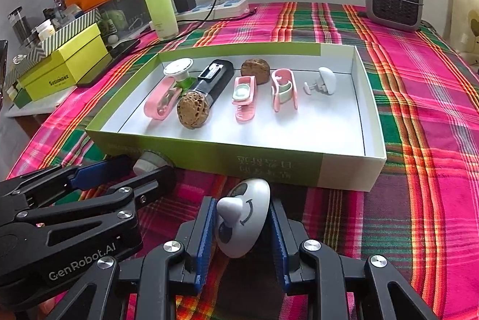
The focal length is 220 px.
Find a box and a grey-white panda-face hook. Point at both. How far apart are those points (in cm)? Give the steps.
Box: at (326, 144), depth ≈ 16.2 cm
Grey-white panda-face hook: at (243, 211), depth ≈ 10.6 cm
Gap in the image plane ≈ 7.3 cm
Depth gap = 16.2 - 10.6 = 5.6 cm
Distance = √(gap in the image plane² + depth gap²) = √(7.3² + 5.6²) = 9.2 cm
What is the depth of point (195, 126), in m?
0.197
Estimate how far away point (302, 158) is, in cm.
12.0
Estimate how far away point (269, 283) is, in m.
0.107
